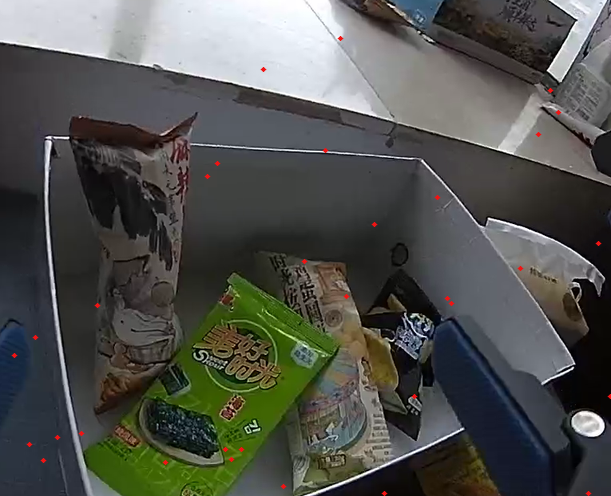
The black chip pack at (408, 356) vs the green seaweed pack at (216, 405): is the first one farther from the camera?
Yep.

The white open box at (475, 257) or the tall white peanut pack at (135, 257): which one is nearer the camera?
The tall white peanut pack.

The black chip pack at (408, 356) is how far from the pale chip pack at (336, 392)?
2.6 in.

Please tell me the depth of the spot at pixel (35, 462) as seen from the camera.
8.9 in.

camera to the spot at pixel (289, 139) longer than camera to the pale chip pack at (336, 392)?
Yep.

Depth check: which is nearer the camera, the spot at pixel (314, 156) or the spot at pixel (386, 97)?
The spot at pixel (314, 156).

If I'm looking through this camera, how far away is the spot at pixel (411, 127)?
16.2 in.

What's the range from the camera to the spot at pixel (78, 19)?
12.4 in.

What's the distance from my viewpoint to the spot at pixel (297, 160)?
12.9 in.

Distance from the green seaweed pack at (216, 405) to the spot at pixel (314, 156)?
6.9 in.

